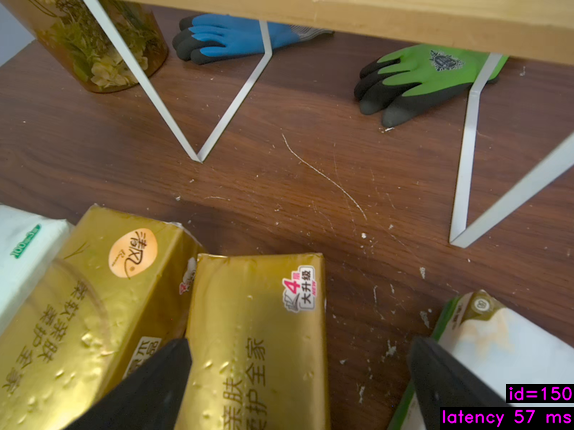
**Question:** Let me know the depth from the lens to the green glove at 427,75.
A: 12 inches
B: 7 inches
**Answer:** A

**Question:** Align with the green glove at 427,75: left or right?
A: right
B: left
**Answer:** A

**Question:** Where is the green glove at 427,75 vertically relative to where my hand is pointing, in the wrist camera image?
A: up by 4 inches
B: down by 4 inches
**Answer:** A

